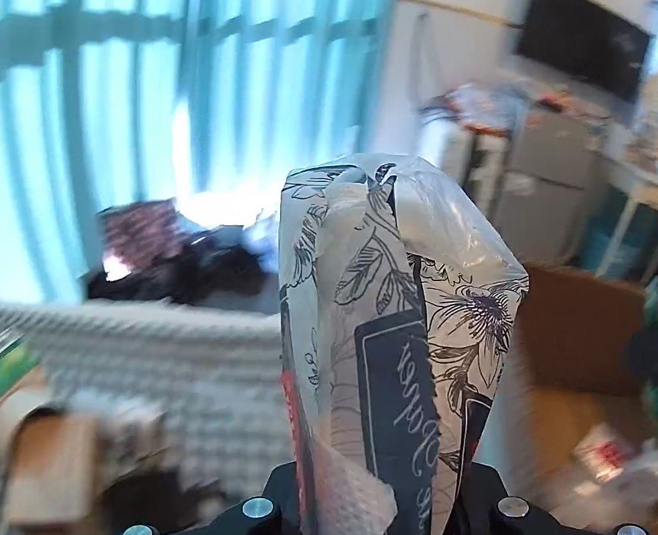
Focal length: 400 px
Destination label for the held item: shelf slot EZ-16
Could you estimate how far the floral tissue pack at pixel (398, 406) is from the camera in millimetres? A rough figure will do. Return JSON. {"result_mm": 71}
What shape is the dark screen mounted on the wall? Rectangular
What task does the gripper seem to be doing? Holding or moving a package
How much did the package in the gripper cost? Can't tell from the photo
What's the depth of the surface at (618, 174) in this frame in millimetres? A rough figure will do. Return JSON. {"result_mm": 1500}
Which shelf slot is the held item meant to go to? The held item should go to shelf slot EZ-16.
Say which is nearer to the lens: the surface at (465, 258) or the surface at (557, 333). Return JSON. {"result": "surface at (465, 258)"}
